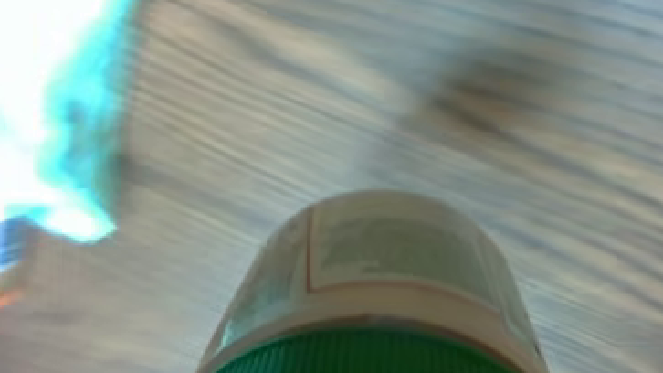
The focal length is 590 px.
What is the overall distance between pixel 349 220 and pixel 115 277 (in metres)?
0.19

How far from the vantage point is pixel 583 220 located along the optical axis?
0.657ft

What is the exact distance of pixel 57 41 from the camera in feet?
0.70

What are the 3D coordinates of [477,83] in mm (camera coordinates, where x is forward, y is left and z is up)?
(198, -49, 34)

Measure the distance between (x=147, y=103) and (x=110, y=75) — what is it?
16mm

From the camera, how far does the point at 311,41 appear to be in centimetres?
21.1

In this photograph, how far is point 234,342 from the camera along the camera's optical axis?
8.9cm

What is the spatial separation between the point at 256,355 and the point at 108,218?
202mm

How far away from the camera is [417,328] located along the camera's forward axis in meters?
0.08

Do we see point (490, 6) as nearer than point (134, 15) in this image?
Yes

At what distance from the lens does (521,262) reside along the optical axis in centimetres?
21.2

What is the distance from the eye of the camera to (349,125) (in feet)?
0.71

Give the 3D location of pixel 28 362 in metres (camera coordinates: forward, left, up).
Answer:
(0.315, 0.157, -0.092)

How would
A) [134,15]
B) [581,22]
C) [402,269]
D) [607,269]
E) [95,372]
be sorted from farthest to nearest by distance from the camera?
1. [95,372]
2. [134,15]
3. [607,269]
4. [581,22]
5. [402,269]

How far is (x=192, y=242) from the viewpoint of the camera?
25.6cm

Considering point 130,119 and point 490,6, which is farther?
point 130,119

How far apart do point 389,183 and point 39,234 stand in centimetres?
16.9

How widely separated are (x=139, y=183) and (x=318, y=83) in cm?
9.2

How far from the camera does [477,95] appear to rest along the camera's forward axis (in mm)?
199

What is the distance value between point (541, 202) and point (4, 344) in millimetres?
278

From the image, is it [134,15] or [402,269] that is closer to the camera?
[402,269]

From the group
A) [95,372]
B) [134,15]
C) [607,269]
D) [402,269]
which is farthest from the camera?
[95,372]

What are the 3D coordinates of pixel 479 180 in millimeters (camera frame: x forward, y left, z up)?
(208, -53, 2)
